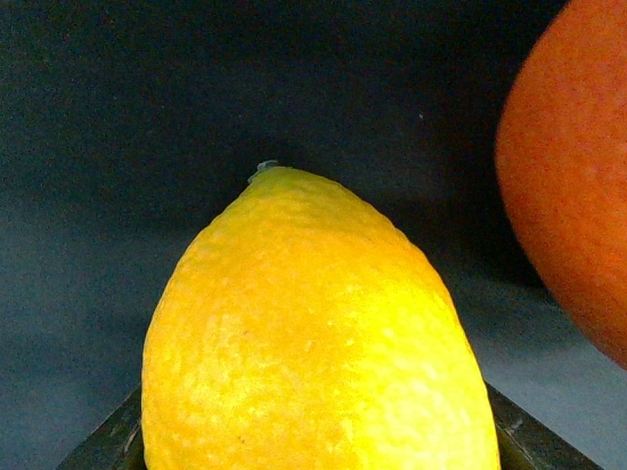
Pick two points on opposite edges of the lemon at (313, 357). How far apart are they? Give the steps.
Actual size: about 5.2 cm
Endpoints: (143, 357), (474, 357)
Size in pixels = 474 - 143 = 331 px
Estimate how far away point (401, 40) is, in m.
0.111
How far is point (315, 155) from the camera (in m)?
0.111
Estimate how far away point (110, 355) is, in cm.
11.3
